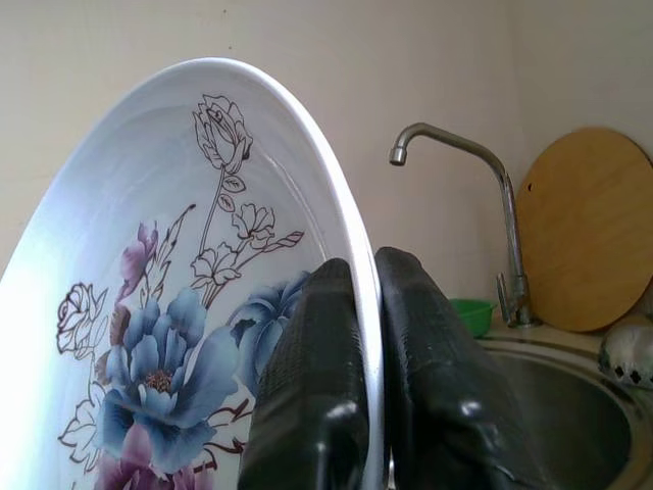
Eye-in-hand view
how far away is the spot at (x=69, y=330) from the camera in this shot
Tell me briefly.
Depth: 19.1 cm.

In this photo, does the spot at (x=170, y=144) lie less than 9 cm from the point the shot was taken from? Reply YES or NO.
NO.

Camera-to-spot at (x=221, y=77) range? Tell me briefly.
Maybe 13.4 cm.

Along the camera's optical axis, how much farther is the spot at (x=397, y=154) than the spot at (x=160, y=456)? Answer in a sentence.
The spot at (x=397, y=154) is 45.1 cm farther back.

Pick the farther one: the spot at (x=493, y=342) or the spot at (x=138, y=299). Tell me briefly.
Looks like the spot at (x=493, y=342).

